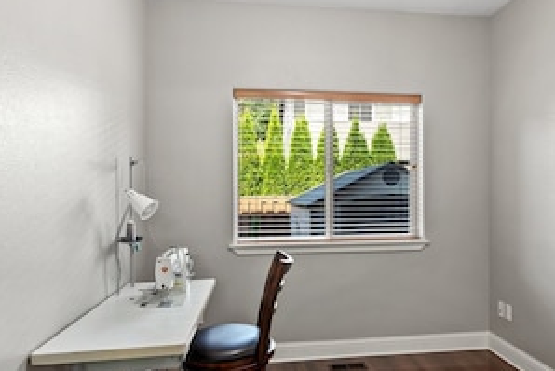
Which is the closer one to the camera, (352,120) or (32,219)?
(32,219)

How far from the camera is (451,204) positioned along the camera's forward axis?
3538 millimetres

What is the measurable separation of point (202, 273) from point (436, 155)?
6.48ft

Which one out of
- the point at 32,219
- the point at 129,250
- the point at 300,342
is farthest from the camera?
the point at 300,342

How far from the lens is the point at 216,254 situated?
3.46 m

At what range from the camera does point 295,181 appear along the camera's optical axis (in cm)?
355

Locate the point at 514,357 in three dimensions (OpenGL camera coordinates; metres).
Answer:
(1.72, -1.22, -3.15)

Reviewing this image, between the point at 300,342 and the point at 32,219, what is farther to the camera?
the point at 300,342

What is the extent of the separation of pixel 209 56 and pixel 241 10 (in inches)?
16.6

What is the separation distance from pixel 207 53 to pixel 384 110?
1395mm

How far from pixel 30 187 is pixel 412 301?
9.06 feet

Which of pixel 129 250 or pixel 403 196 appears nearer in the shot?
pixel 129 250

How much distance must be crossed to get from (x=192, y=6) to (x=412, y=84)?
1.73 metres

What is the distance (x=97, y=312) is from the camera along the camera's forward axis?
2223mm

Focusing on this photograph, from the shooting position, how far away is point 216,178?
137 inches

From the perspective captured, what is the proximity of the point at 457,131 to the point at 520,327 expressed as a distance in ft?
4.98

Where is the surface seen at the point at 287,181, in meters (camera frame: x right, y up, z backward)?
(0.11, 0.03, -3.55)

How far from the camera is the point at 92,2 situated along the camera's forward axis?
2.30 metres

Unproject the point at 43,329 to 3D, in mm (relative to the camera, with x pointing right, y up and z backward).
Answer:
(-813, -510, -1796)

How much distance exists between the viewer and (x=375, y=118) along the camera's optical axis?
356 cm

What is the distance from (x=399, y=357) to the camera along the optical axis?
3429 millimetres

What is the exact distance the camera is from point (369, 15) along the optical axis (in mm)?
3500

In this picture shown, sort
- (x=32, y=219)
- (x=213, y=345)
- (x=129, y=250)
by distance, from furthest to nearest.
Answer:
(x=129, y=250) > (x=213, y=345) > (x=32, y=219)
